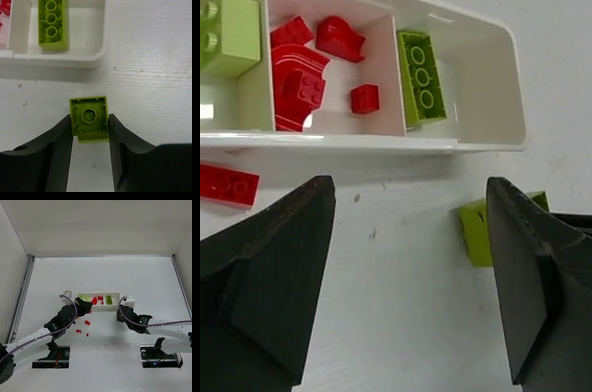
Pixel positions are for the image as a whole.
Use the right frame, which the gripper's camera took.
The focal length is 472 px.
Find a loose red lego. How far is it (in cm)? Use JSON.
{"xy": [221, 185], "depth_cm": 23.0}
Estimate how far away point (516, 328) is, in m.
0.105
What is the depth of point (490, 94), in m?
0.369
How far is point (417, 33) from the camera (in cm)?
33.3
